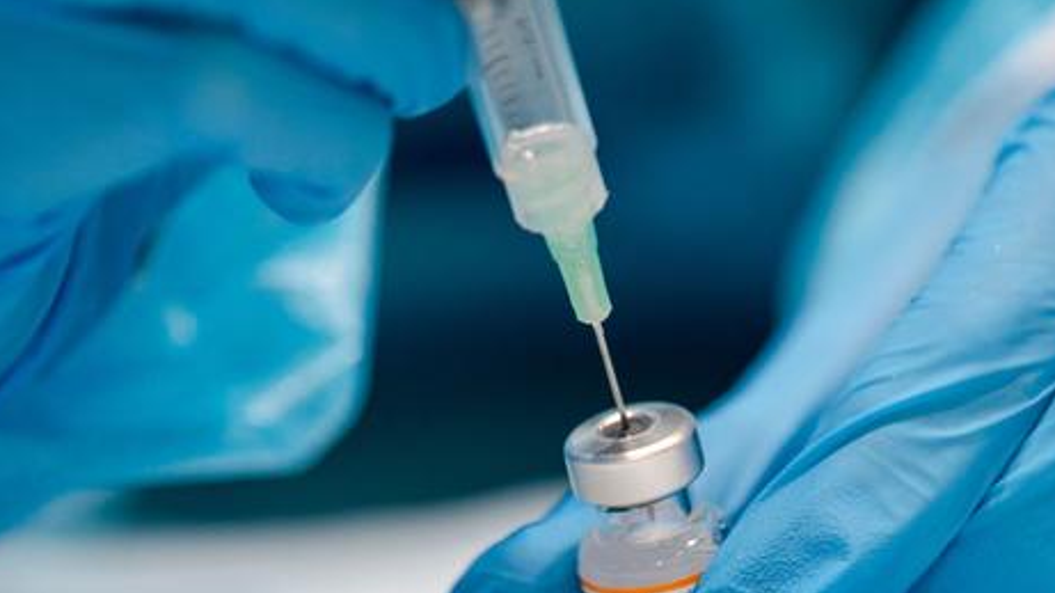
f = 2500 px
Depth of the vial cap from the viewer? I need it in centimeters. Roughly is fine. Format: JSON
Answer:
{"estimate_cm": 25}
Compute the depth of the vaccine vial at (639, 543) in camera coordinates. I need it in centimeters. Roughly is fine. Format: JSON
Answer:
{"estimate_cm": 26}
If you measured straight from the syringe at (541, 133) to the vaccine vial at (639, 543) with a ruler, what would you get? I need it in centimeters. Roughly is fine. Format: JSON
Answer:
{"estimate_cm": 4}
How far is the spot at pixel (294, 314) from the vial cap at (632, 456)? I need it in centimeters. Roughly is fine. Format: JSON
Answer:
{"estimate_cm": 9}
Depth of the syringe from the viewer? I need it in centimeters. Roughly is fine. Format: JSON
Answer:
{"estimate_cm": 25}
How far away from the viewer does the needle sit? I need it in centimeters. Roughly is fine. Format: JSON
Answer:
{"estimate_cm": 26}
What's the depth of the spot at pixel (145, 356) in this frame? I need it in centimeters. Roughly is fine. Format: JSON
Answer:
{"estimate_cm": 32}
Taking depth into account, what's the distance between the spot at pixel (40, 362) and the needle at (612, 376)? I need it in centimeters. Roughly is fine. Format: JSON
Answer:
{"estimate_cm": 8}
